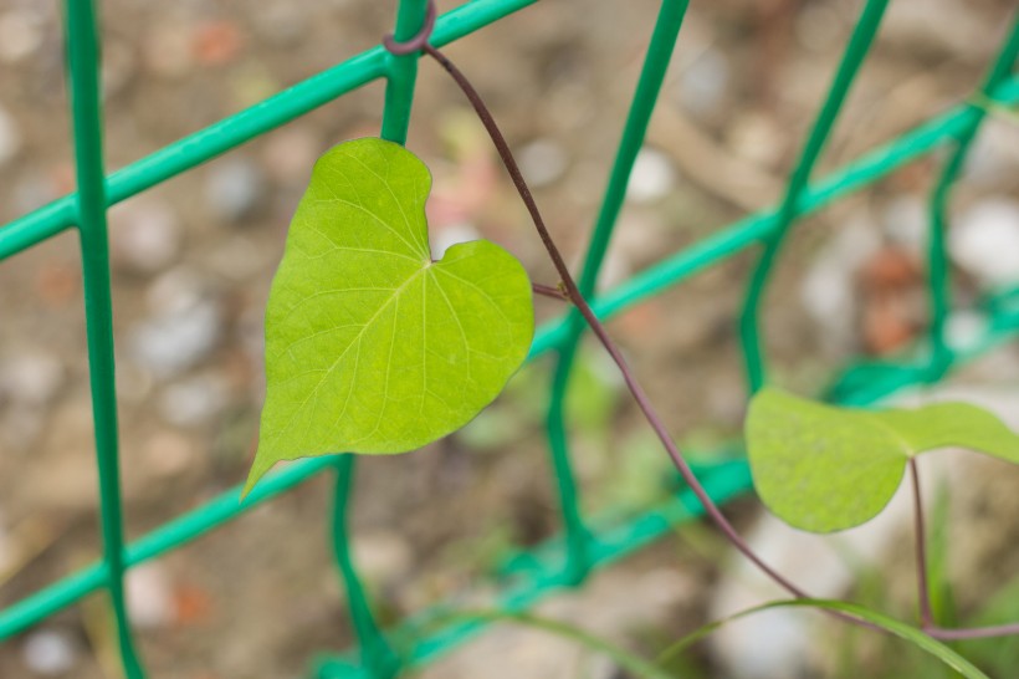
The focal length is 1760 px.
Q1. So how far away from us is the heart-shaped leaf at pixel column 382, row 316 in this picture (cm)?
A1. 30.1 cm

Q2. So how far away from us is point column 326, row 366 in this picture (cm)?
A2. 30.0 cm

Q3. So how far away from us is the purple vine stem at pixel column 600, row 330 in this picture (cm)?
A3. 32.4 cm

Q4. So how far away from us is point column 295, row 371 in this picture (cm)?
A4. 29.8 cm

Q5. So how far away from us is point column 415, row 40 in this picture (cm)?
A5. 30.7 cm

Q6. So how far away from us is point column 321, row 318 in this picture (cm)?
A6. 30.0 cm

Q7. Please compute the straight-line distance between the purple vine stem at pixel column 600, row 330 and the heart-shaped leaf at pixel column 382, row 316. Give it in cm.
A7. 4.5 cm

